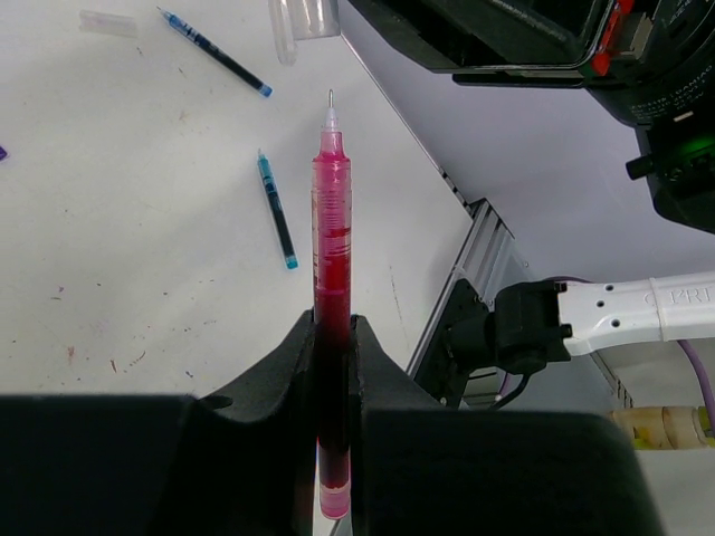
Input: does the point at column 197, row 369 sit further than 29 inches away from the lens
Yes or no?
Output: No
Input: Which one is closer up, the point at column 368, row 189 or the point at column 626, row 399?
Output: The point at column 368, row 189 is closer.
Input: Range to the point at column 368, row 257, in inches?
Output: 19.5 inches, roughly.
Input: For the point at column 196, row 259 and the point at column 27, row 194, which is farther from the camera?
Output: The point at column 196, row 259 is farther.
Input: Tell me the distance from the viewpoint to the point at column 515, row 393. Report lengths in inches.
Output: It's about 18.3 inches away.
